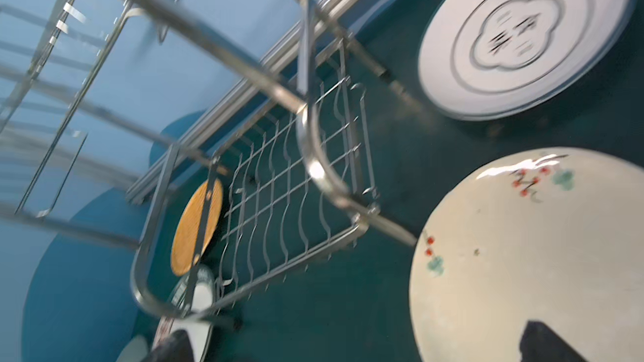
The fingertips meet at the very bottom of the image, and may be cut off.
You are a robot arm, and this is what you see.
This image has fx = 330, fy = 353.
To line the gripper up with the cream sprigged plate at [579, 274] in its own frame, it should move 150 mm to the right and 70 mm down.
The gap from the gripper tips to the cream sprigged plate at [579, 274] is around 194 mm.
